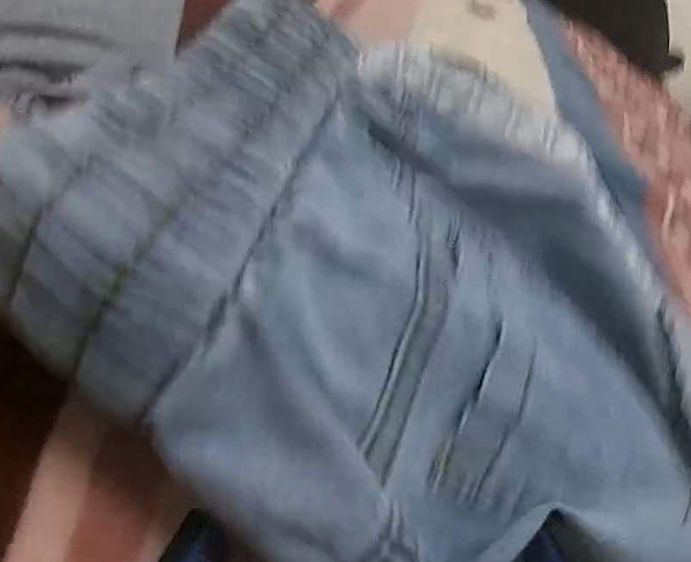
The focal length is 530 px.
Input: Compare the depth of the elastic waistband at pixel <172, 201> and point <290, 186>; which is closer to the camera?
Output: The elastic waistband at pixel <172, 201>.
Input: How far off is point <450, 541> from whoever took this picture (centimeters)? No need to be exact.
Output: Approx. 11 cm.
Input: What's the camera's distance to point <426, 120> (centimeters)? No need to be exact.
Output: Approx. 20 cm.
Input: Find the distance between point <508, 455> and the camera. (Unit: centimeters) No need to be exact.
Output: Approx. 12 cm.
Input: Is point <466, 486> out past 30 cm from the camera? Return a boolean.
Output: False
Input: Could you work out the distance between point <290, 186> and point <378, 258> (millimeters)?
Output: Approx. 29 mm.
